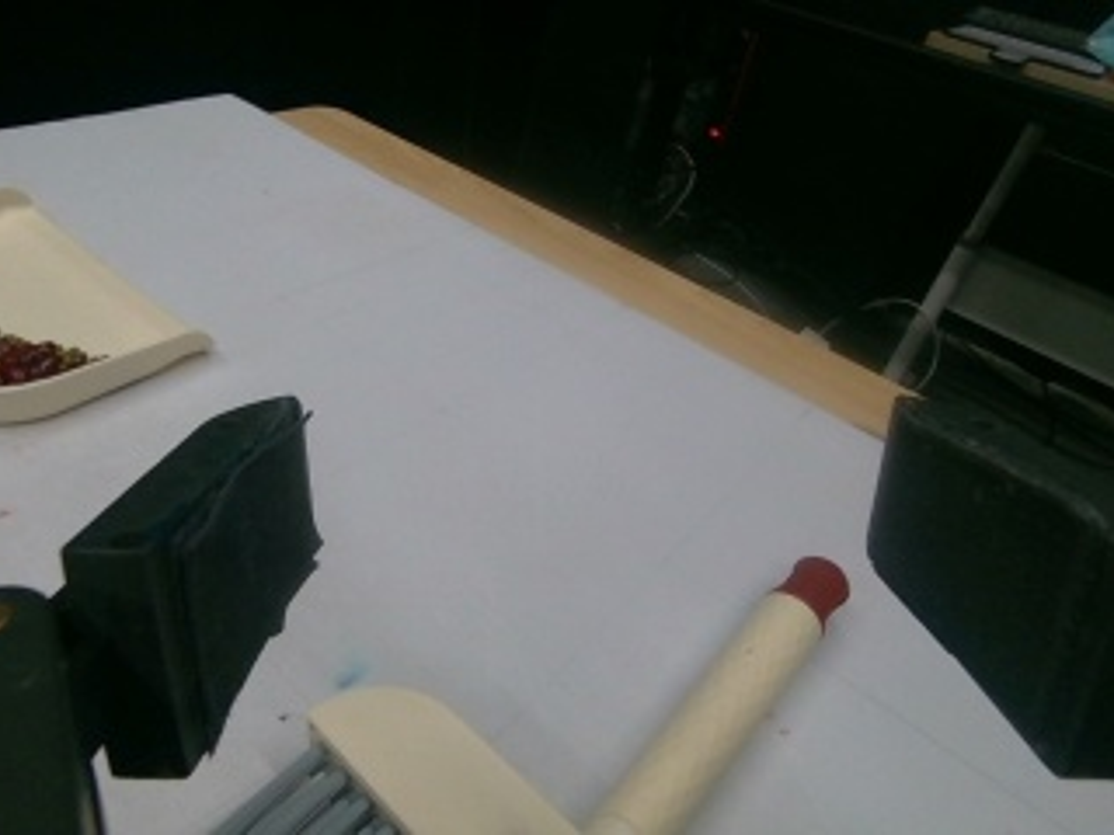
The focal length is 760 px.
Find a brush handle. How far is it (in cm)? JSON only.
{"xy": [687, 756], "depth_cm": 21.4}
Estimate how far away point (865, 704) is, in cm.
25.7
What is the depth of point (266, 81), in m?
1.24
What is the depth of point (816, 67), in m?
1.66
